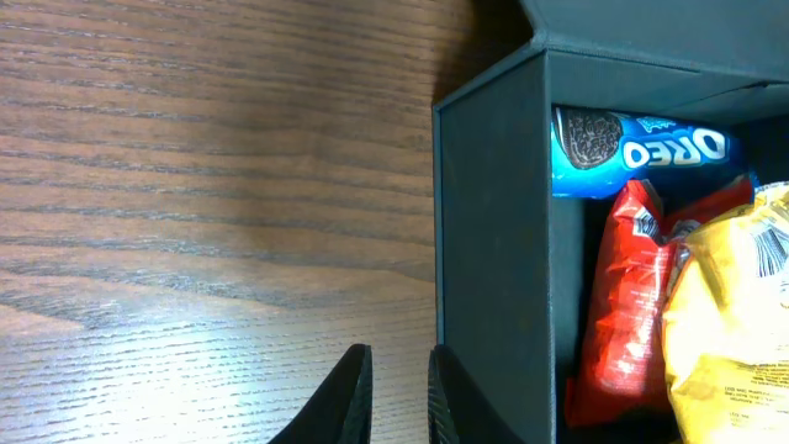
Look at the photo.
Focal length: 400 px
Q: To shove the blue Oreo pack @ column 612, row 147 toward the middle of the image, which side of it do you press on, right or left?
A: Right
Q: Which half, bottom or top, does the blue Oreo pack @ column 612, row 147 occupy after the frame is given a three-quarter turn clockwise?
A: Top
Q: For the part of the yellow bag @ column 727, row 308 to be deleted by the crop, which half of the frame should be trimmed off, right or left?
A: Right
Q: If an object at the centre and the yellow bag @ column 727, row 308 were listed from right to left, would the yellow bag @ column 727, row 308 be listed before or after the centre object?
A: Before
